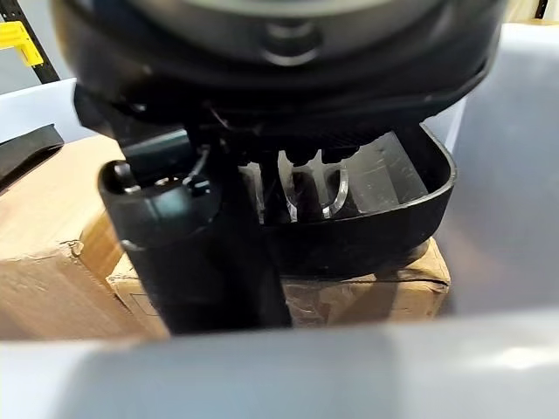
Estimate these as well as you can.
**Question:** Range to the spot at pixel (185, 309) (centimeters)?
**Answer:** Close to 7.0 centimeters.

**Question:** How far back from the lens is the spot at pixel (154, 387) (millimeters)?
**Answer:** Approximately 56 millimeters.

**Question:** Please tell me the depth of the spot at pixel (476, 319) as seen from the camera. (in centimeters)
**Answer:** 8.2 centimeters.

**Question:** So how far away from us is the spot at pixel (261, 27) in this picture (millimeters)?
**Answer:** 45 millimeters.

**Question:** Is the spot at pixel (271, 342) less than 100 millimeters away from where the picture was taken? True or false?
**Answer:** true

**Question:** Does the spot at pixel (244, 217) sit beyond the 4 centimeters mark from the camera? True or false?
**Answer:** true

